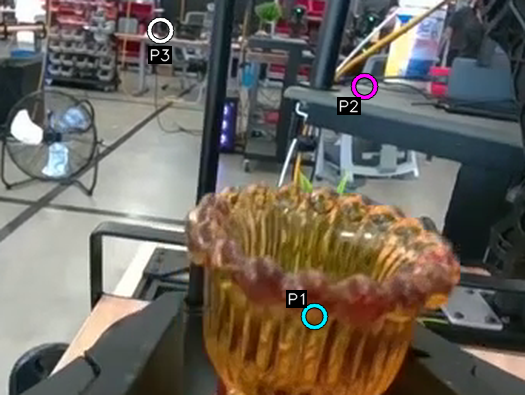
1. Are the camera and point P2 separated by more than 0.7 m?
Yes.
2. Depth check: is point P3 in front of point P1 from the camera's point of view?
No.
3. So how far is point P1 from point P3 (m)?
5.10
